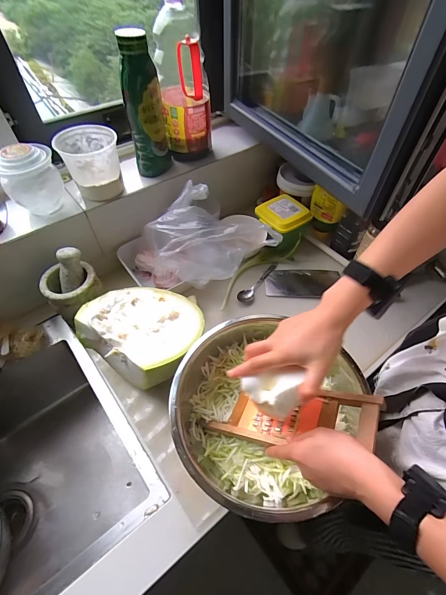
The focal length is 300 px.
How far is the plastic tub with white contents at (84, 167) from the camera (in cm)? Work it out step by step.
Opposite edges: (90, 124), (90, 201)
Actual size ≈ 15.8 cm
Apparent size = 201 - 124 = 77 px
Depth = focal length · actual size / apparent size = 300 · 15.8 / 77 = 61.6 cm
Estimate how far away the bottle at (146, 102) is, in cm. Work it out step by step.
Opposite edges: (129, 27), (156, 177)
Actual size ≈ 31.5 cm
Apparent size = √((156 - 129)² + (177 - 27)²) = 152 px
Depth = focal length · actual size / apparent size = 300 · 31.5 / 152 = 62.2 cm
